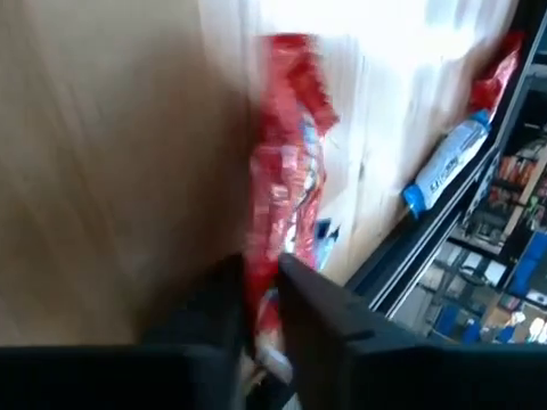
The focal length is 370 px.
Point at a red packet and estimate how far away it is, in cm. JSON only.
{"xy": [286, 171], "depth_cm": 9.5}
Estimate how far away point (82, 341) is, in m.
0.097
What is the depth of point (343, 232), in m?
0.203
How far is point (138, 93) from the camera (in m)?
0.081
